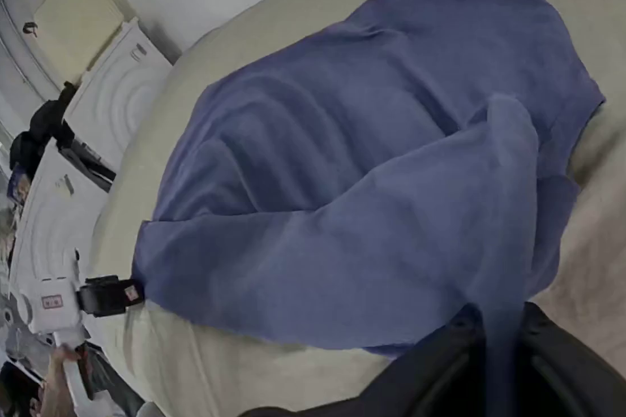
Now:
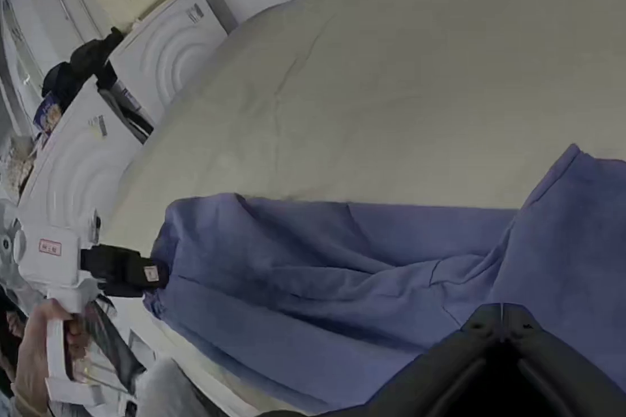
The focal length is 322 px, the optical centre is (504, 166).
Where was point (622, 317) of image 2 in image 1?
hidden
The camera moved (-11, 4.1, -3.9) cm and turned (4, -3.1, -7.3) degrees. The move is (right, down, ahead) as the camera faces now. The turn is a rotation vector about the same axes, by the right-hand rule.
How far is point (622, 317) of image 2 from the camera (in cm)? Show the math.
In image 1: hidden, so can't triangulate
Depth by eye ~ 17.8 cm
